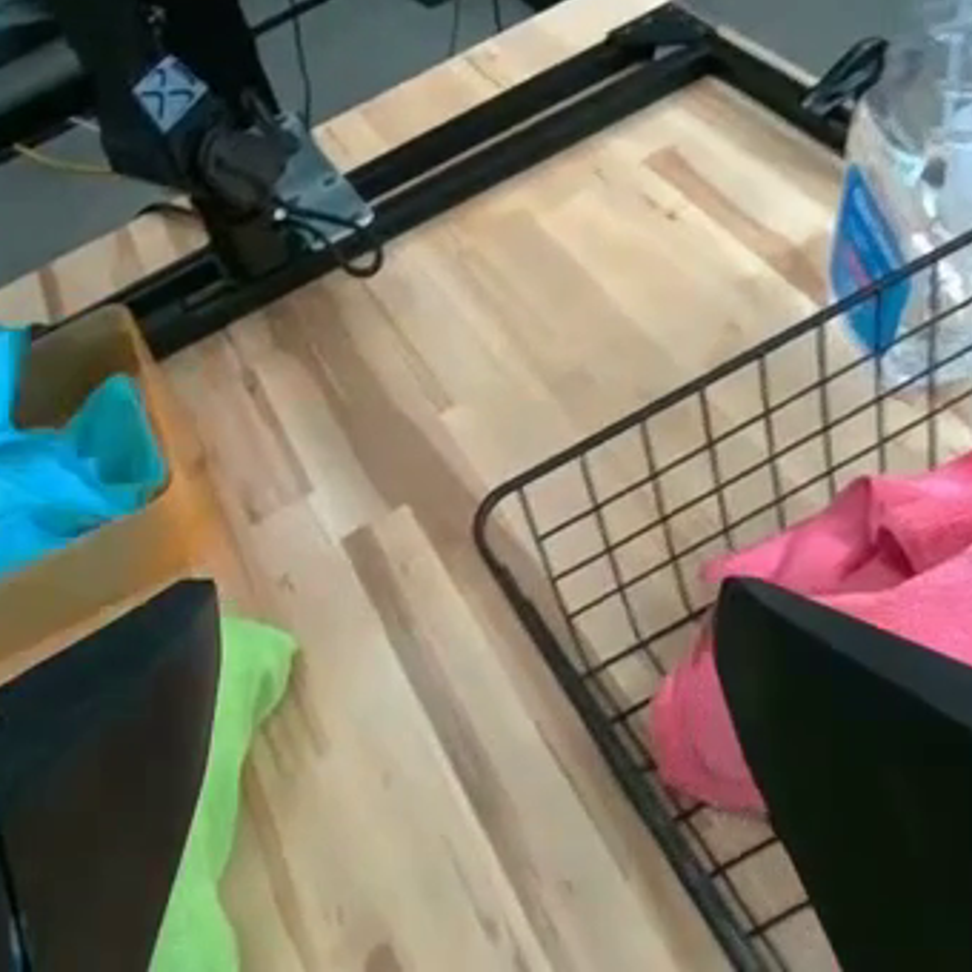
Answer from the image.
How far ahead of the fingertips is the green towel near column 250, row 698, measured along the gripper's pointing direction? 28.8 centimeters
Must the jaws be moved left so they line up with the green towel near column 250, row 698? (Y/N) Y
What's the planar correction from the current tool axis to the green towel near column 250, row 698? 8.0 centimeters left, 21.3 centimeters down
